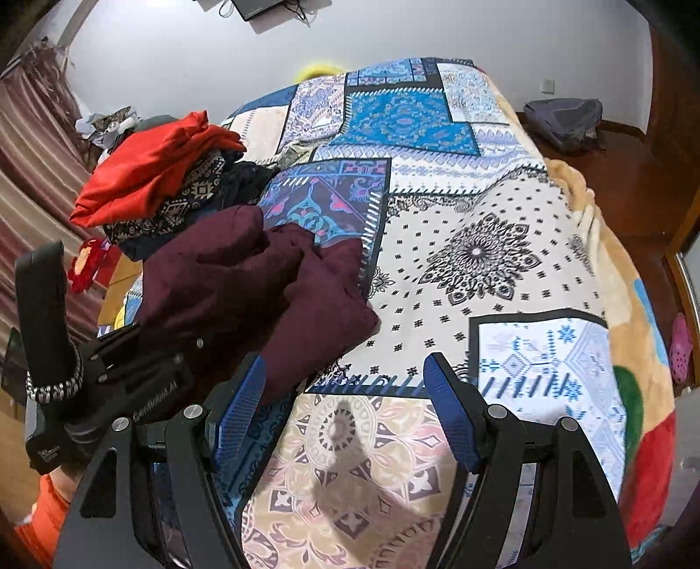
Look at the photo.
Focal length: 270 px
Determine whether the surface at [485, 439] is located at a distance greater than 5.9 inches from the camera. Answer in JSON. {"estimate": false}
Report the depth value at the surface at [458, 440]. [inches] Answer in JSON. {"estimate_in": 2.8}
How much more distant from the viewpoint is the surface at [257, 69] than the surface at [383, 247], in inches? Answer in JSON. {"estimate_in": 29.8}
